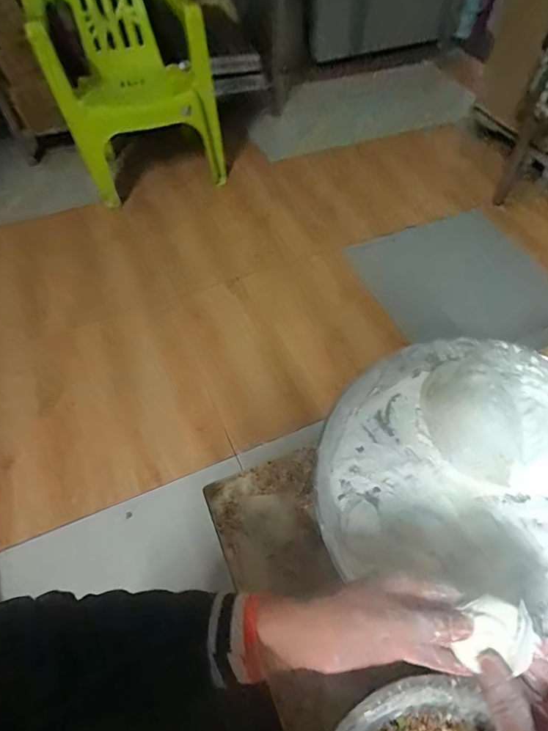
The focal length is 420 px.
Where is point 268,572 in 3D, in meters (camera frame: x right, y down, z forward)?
(-0.003, 0.241, 0.448)

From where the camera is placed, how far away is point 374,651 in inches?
11.00

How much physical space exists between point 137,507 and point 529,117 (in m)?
1.72

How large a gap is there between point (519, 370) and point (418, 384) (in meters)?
0.13

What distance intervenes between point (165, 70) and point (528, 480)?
1781mm

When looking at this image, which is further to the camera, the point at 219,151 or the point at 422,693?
the point at 219,151

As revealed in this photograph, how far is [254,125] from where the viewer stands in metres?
2.25

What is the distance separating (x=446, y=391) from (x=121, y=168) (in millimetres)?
1686

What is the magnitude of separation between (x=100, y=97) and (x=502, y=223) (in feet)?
4.66

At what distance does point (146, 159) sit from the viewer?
5.913 feet

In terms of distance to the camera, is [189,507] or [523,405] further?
[189,507]

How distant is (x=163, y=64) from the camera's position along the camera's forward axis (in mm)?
1674

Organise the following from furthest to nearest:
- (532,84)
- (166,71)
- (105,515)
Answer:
(166,71)
(532,84)
(105,515)

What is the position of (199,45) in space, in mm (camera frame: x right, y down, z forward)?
(-212, -963, 1488)

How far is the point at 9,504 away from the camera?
129.0cm

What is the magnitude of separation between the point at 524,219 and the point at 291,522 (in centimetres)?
163.0

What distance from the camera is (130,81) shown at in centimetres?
166.0

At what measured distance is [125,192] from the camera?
1804 millimetres

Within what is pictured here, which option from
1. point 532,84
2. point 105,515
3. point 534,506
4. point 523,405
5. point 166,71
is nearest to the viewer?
point 534,506

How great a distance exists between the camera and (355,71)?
7.850 feet

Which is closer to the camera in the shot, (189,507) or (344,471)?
(344,471)

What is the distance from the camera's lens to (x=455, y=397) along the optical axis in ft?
1.57

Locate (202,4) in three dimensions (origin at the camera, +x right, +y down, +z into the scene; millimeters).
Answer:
(-248, -1345, 1853)
